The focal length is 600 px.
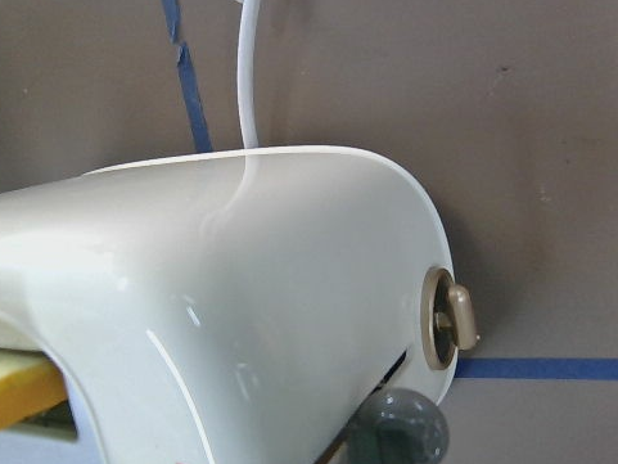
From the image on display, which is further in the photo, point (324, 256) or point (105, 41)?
point (105, 41)

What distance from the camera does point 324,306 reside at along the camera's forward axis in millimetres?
164

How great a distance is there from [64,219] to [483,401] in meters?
0.20

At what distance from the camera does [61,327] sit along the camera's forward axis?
0.465ft

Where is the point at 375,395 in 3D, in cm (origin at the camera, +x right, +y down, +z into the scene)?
(1.9, 4.6, 16.7)

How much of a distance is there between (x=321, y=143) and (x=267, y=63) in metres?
0.04

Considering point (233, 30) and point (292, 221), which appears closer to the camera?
point (292, 221)

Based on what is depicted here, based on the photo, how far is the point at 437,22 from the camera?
0.24 m

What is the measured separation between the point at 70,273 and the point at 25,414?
1.61 inches

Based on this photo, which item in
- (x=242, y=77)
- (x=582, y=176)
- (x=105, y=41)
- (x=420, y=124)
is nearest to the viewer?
(x=582, y=176)

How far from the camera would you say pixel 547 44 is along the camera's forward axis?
0.744ft

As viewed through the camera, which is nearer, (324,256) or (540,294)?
(324,256)

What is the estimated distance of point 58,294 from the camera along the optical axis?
0.14 metres

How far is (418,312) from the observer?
8.32 inches

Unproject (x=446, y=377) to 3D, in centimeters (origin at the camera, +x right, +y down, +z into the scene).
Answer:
(5.6, 5.9, 24.0)

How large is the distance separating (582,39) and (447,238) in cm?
9.5

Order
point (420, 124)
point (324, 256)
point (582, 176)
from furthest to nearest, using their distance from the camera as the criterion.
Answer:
1. point (420, 124)
2. point (582, 176)
3. point (324, 256)

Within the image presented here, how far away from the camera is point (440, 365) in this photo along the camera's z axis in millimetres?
219

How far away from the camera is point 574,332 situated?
247 millimetres

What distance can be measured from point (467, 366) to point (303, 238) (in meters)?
0.14

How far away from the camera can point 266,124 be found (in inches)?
11.40

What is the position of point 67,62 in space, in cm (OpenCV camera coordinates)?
(-13.3, -9.3, 33.8)

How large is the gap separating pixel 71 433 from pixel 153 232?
0.206ft
